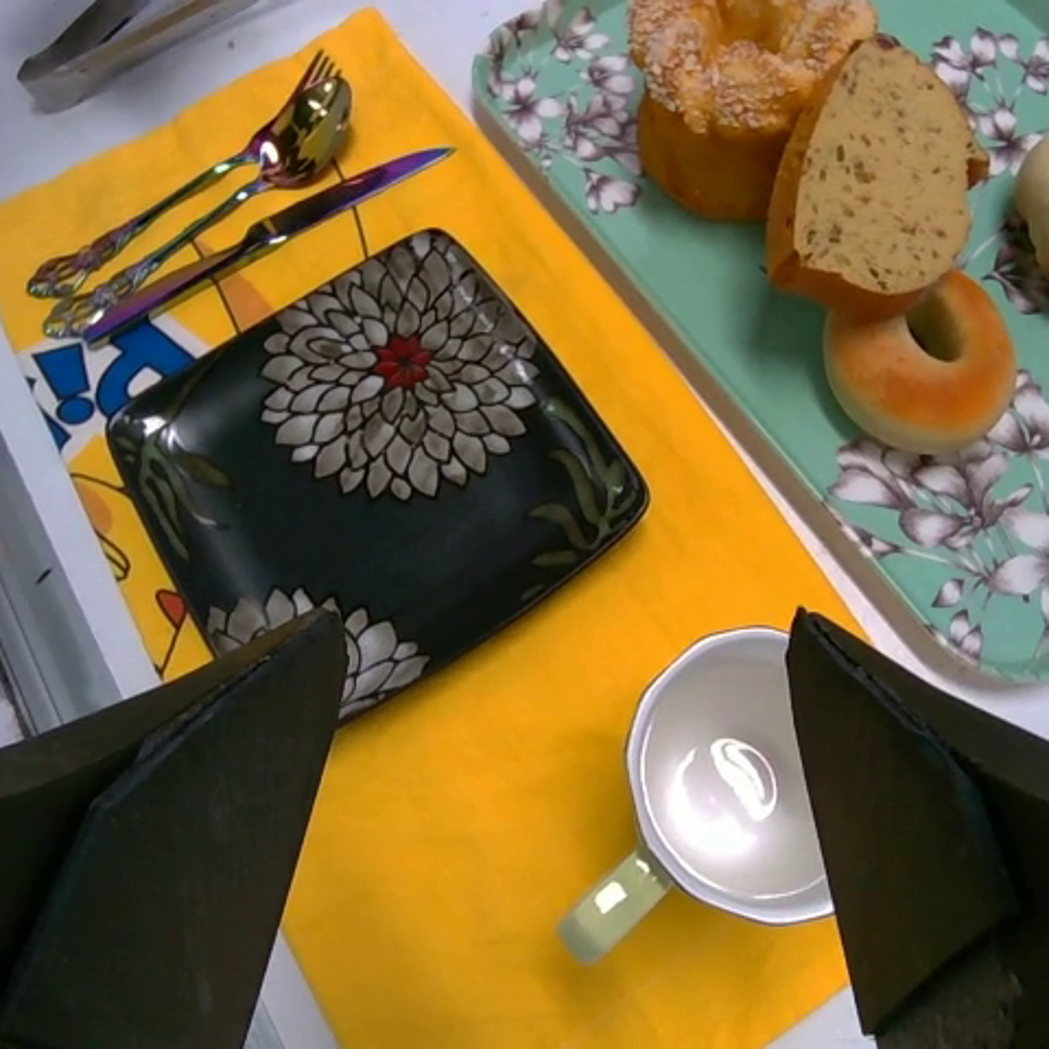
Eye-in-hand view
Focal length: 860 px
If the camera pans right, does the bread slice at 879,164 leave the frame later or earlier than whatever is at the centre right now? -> later
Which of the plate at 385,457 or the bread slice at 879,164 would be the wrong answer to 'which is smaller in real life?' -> the plate
